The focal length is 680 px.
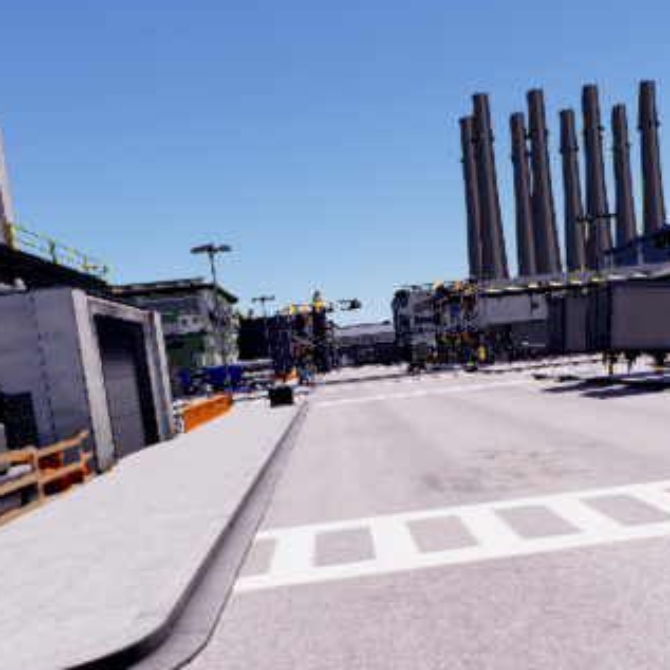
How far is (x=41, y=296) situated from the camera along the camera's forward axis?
59.5 feet

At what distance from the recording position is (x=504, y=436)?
18.5m

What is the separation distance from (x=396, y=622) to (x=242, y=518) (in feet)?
18.8

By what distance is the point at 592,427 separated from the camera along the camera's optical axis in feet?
59.4

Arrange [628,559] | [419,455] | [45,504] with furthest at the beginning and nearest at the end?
[419,455] → [45,504] → [628,559]

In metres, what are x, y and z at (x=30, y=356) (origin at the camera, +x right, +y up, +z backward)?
(-7.76, -0.71, -18.27)

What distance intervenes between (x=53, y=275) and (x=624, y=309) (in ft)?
86.7

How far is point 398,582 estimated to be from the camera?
748 centimetres

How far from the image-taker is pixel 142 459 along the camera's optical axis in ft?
67.8

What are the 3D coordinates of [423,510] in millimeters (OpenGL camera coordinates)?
(1488, -2956, -10857)

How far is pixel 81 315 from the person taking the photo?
1854cm

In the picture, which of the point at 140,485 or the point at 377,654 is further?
the point at 140,485

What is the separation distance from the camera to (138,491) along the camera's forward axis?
1472cm

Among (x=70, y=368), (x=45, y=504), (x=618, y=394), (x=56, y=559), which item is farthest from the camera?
(x=618, y=394)

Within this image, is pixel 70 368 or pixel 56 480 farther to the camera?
pixel 70 368

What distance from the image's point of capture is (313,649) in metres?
5.93

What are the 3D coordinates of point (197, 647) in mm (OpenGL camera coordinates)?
(-1304, -3000, -6204)

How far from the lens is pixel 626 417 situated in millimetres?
19490

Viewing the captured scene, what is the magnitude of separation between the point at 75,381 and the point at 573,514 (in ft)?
43.9

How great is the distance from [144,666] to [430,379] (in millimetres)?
55511

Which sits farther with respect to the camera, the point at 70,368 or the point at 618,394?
the point at 618,394

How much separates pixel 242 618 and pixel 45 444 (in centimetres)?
1294

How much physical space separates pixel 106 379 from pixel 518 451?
12713 mm
